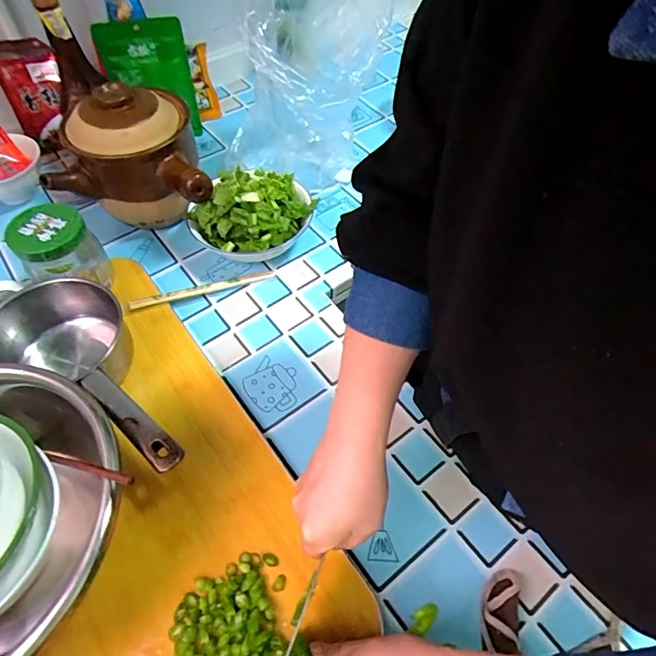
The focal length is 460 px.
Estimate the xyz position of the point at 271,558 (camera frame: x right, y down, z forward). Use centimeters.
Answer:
(-5.4, 22.1, 43.7)

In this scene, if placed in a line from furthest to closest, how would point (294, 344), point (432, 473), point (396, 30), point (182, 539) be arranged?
point (396, 30), point (294, 344), point (432, 473), point (182, 539)

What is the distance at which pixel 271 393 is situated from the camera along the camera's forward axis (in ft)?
1.824

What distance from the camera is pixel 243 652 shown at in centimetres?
38.9

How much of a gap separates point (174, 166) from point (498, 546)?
58.6 cm

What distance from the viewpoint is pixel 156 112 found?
24.32 inches

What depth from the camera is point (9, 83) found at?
2.553 feet

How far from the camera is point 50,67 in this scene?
2.560ft

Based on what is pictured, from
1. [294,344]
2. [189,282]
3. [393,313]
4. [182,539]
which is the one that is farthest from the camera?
[189,282]

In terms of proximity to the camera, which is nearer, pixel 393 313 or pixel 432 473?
pixel 393 313

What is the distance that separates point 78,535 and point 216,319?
11.52 inches

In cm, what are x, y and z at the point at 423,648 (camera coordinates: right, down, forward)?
(7.0, 23.5, 33.4)

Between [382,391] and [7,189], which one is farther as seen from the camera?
[7,189]

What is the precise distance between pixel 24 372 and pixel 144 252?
0.298 meters

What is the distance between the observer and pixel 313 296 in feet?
2.113

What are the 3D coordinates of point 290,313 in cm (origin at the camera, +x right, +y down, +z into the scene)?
(-5.2, -2.0, 62.6)

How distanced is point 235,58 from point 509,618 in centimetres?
108.3

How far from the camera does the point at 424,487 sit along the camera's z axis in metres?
0.491

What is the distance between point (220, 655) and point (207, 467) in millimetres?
166

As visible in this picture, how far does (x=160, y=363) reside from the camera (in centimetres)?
56.5

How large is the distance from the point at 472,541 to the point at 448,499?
4.6 centimetres

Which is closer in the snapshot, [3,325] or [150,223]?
[3,325]

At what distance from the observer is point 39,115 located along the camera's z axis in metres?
0.851
